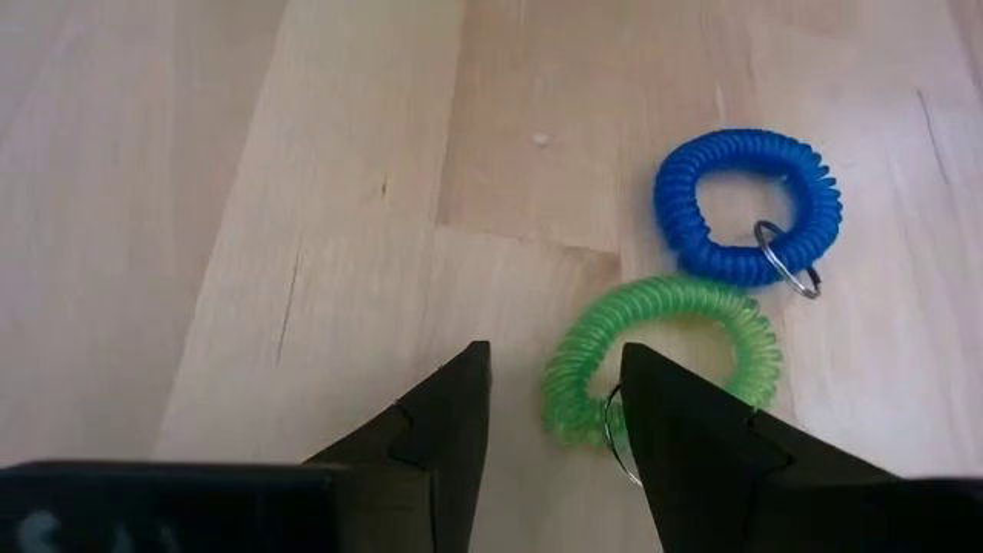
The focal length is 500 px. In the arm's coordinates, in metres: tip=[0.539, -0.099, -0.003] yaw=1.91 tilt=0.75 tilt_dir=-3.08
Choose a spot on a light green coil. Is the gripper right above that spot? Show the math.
Light green coil: at (656, 298)
Going straight down, the gripper lands at: (541, 367)
Gap right in the image ≈ 0.023 m
Gap up in the image ≈ 0.014 m
Image right, in the arm's axes = (cos(yaw), sin(yaw)) = (cos(1.91), sin(1.91)) = (-0.333, 0.943)
Image up, in the arm's axes = (-sin(yaw), cos(yaw)) = (-0.943, -0.333)
Move = gap right × image right + gap up × image up = 0.023 × (-0.333, 0.943) + 0.014 × (-0.943, -0.333) = (-0.021, 0.017) m
Target = tip + move = (0.539, -0.099) + (-0.021, 0.017) = (0.518, -0.082) m
Distance to move = √((-0.021)² + 0.017²) = 0.027 m
Lined up (within 0.02 m)? 0.027 ≥ 0.02, so no
